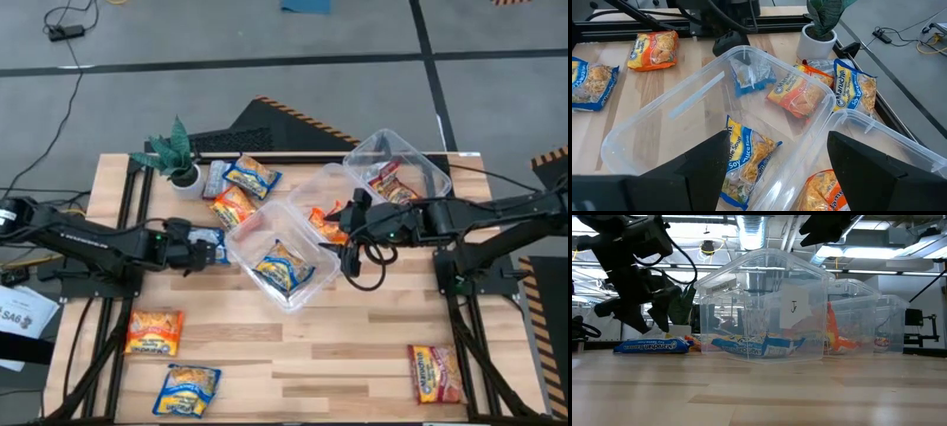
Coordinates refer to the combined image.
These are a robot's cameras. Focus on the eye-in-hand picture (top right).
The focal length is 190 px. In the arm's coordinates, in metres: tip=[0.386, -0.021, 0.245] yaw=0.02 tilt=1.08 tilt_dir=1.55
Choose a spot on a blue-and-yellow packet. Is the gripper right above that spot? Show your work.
Blue-and-yellow packet: pixel (748, 158)
Going straight down, the gripper lands at: (765, 194)
Error right in the picture ≈ -0.020 m
Error up in the picture ≈ 0.071 m
Picture right, in the arm's axes = (cos(yaw), sin(yaw)) = (cos(0.02), sin(0.02)) = (1.000, 0.020)
Picture up, in the arm's axes = (-sin(yaw), cos(yaw)) = (-0.020, 1.000)
Move = error right * picture right + error up * picture up = -0.020 * (1.000, 0.020) + 0.071 * (-0.020, 1.000) = (-0.021, 0.071) m
New position = tip + move = (0.386, -0.021) + (-0.021, 0.071) = (0.365, 0.050) m
Length of the move = sqrt((-0.021)^2 + 0.071^2) = 0.074 m
Lined up (within 0.02 m)? 0.074 >= 0.02, so no
